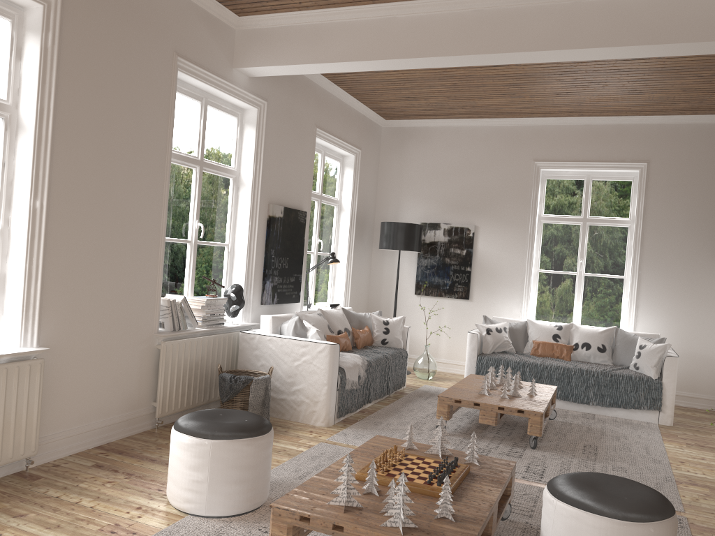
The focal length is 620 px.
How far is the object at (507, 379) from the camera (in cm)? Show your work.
Edges: (509, 366), (509, 389)
Physical size ≈ 19.3 cm
Size in pixels = 389 - 366 = 23 px
Distance = focal length * physical size / size in pixels = 620 * 19.3 / 23 = 520.3 cm
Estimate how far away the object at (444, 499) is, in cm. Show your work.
Edges: (448, 475), (445, 518)
Physical size ≈ 16.9 cm
Size in pixels = sqrt((448 - 445)^2 + (518 - 475)^2) = 43 px
Distance = focal length * physical size / size in pixels = 620 * 16.9 / 43 = 243.7 cm
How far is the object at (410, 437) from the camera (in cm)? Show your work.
Edges: (409, 425), (414, 450)
Physical size ≈ 13.8 cm
Size in pixels = sqrt((414 - 409)^2 + (450 - 425)^2) = 25 px
Distance = focal length * physical size / size in pixels = 620 * 13.8 / 25 = 342.2 cm
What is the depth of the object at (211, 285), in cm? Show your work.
Edges: (202, 275), (217, 296)
Physical size ≈ 20.4 cm
Size in pixels = sqrt((217 - 202)^2 + (296 - 275)^2) = 26 px
Distance = focal length * physical size / size in pixels = 620 * 20.4 / 26 = 486.5 cm
